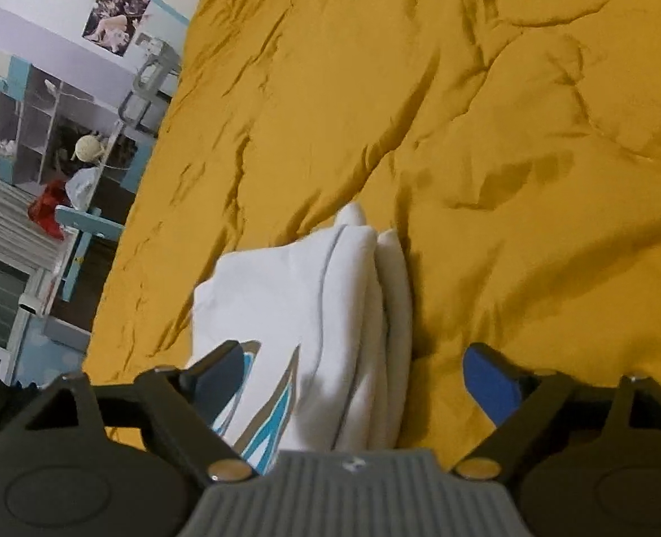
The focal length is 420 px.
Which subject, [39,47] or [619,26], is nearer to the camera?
[619,26]

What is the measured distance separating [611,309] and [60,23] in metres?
2.720

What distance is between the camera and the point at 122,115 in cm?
186.6

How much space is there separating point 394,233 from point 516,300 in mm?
78

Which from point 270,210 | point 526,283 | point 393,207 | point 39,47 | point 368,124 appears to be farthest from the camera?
point 39,47

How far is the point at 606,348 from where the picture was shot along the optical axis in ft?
0.332

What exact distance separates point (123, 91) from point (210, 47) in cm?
104.5

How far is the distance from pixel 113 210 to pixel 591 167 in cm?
273.1

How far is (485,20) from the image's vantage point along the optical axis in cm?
20.1

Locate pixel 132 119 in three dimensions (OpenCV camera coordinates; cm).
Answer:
(-100.6, -73.4, 187.6)

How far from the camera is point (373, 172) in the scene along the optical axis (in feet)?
0.822

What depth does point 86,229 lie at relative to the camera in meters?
1.480

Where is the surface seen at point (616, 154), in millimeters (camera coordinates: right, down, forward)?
(96, -38, 115)

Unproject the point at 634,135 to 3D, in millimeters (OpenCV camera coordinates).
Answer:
(101, -44, 110)

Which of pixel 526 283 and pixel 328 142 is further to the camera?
pixel 328 142

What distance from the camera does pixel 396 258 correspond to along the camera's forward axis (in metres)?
0.188

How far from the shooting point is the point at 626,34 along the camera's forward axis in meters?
0.117

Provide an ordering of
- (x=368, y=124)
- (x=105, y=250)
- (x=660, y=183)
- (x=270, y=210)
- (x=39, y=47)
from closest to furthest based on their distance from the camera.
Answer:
1. (x=660, y=183)
2. (x=368, y=124)
3. (x=270, y=210)
4. (x=39, y=47)
5. (x=105, y=250)

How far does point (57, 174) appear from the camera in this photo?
9.031ft

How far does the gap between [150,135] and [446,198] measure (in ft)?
6.994

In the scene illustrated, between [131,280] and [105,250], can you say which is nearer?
[131,280]

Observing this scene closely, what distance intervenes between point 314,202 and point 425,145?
0.398 ft

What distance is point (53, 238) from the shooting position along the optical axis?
2.649 m
